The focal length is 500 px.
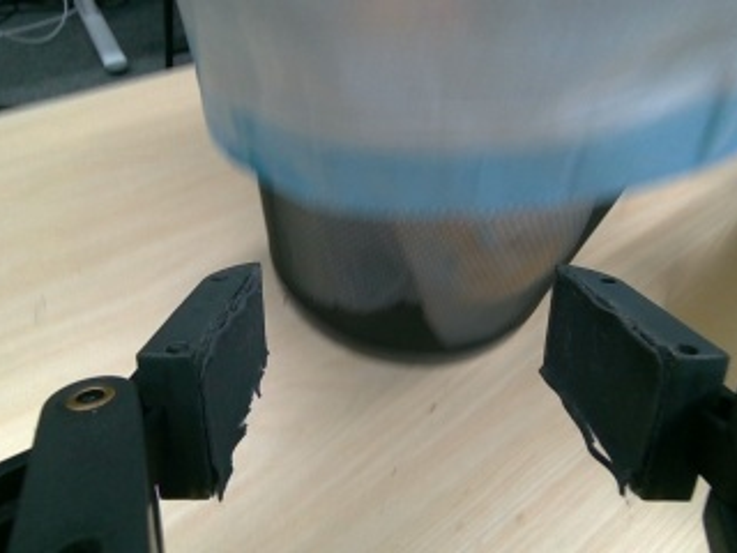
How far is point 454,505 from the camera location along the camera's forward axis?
251 mm

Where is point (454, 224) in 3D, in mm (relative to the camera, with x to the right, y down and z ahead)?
(38, -23, 220)

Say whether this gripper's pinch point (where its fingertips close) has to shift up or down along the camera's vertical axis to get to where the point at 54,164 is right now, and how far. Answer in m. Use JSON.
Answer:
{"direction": "up", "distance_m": 0.093}

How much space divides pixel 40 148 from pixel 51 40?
5.299ft

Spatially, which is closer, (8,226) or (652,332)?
(652,332)

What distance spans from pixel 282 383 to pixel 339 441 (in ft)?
0.15

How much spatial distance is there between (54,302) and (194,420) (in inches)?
11.24

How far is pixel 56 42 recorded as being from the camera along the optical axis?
1619 millimetres

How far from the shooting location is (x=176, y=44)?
1426 mm

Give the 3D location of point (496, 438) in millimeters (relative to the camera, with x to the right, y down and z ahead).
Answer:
(70, 90, 275)

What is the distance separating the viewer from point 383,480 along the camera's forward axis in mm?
256

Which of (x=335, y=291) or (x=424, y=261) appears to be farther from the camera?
(x=335, y=291)

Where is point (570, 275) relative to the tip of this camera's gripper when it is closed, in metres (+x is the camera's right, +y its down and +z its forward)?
(0.029, -0.008, -0.018)

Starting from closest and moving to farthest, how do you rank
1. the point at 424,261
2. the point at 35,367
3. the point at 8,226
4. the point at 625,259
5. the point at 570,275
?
1. the point at 570,275
2. the point at 424,261
3. the point at 35,367
4. the point at 8,226
5. the point at 625,259

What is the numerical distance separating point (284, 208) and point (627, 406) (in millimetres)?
203

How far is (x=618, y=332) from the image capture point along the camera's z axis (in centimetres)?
7.9

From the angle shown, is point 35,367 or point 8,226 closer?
point 35,367

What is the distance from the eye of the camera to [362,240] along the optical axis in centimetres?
24.1

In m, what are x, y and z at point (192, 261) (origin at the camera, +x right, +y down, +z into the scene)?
(-0.117, -0.010, 0.332)

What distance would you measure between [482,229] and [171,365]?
17.3 centimetres

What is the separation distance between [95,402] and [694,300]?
1.083 feet

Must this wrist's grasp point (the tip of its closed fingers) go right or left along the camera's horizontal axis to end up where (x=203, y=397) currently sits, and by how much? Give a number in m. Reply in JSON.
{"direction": "left", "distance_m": 0.033}

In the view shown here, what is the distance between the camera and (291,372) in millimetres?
289

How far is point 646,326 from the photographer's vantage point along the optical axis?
0.250ft

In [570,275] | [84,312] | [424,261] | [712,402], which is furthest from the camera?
[84,312]

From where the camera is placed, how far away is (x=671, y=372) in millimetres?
68

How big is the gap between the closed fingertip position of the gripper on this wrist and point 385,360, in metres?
0.19
